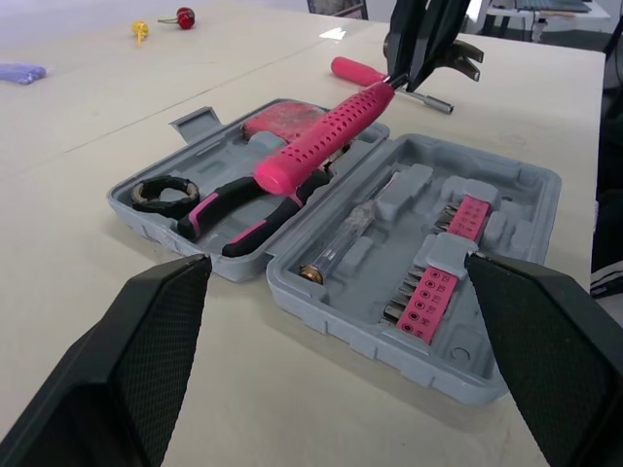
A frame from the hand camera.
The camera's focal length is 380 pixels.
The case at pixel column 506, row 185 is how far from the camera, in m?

around 0.275 meters

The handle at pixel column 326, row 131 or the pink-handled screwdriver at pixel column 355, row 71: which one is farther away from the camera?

the pink-handled screwdriver

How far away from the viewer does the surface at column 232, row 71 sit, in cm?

around 49.1 centimeters

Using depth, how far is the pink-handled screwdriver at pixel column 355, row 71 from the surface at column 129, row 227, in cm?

around 33.3 centimeters

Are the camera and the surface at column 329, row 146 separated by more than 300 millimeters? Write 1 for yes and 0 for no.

0

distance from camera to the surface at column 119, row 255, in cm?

around 22.7 centimeters

